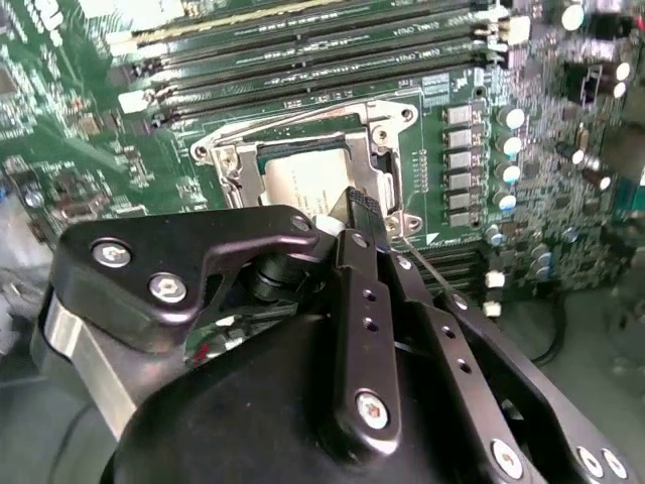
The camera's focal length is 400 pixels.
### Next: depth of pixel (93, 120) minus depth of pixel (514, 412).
~7.3cm

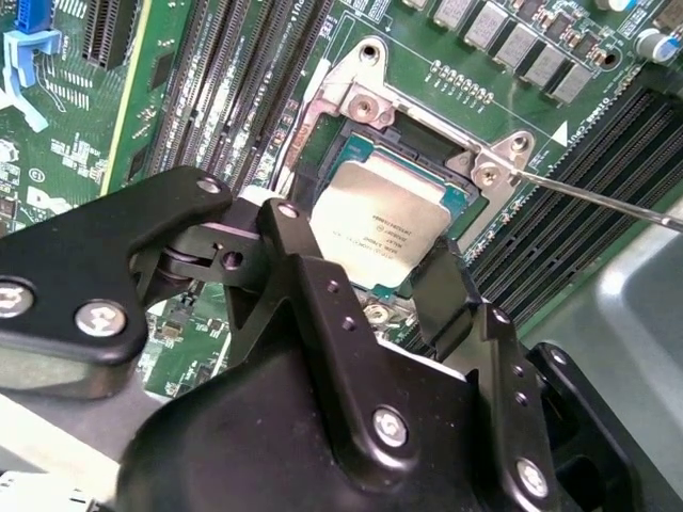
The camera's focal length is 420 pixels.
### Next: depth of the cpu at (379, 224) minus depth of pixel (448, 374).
~5.1cm

